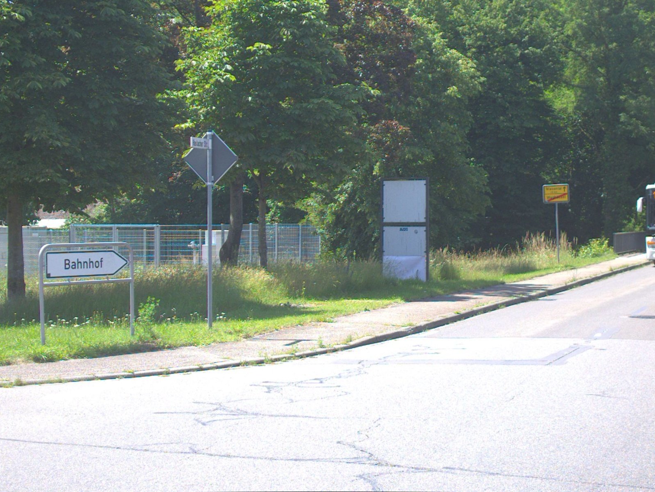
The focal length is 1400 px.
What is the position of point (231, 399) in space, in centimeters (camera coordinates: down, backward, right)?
(138, -1276, -88)

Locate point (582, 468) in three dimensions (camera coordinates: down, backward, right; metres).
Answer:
(1.40, -8.89, 1.61)

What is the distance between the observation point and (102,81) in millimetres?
24941

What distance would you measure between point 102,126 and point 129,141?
83 centimetres

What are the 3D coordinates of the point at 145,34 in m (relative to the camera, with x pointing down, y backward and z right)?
(-3.89, -25.98, -3.37)

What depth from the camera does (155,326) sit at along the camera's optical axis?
61.7ft

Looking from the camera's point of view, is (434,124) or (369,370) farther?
(434,124)

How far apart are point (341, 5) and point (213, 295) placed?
10.7 metres

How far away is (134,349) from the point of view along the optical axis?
687 inches

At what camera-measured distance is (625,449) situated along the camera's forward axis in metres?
9.83

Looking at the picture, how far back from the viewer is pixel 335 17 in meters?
30.1

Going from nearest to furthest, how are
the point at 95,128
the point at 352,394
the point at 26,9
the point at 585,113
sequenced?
the point at 352,394, the point at 26,9, the point at 95,128, the point at 585,113

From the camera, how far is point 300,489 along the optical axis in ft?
26.7

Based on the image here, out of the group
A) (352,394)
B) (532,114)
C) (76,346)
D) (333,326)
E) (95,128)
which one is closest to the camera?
(352,394)

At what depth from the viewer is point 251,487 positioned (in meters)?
8.21

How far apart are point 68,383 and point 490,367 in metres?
4.67

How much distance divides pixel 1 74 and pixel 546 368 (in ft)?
39.1

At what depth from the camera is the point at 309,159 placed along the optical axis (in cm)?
2896

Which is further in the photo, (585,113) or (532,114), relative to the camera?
(585,113)

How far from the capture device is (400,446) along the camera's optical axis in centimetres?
985

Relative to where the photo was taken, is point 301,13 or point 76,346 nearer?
point 76,346

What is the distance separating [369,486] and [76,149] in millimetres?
16471

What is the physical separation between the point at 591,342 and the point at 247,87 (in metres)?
12.3
